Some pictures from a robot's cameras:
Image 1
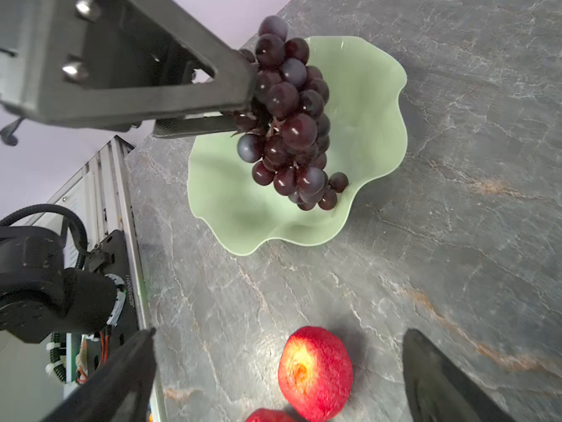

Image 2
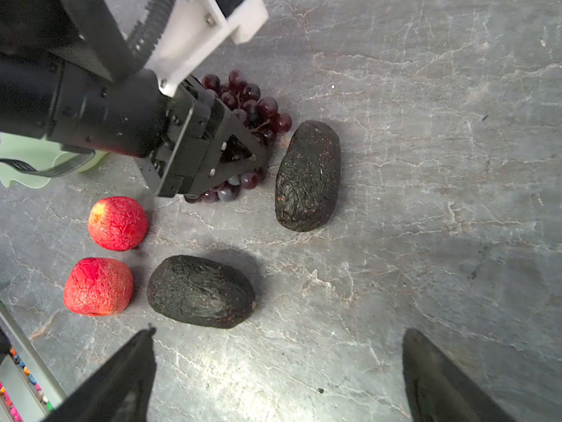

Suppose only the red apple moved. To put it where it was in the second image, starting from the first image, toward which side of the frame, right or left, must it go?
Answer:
left
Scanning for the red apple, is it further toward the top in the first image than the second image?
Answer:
no
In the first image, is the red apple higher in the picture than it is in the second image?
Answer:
no
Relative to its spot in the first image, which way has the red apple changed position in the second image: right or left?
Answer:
left
